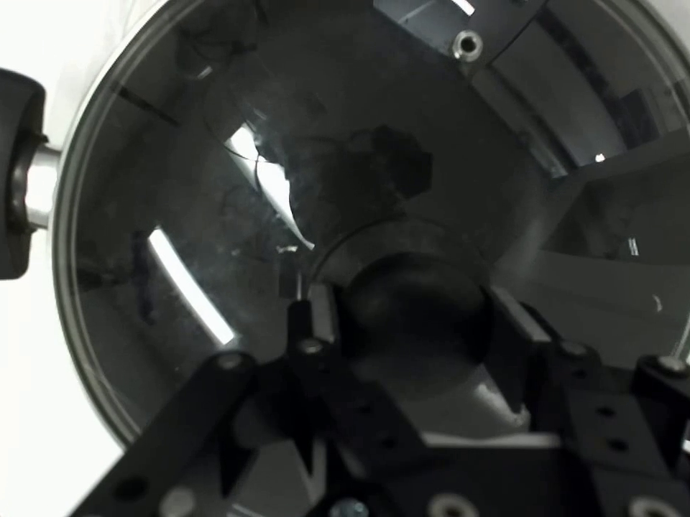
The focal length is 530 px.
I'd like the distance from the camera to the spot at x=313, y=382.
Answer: about 11.2 centimeters
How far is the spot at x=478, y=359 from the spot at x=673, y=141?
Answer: about 12.2 centimeters
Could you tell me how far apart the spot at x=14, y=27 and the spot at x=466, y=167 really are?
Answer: about 25.2 centimeters
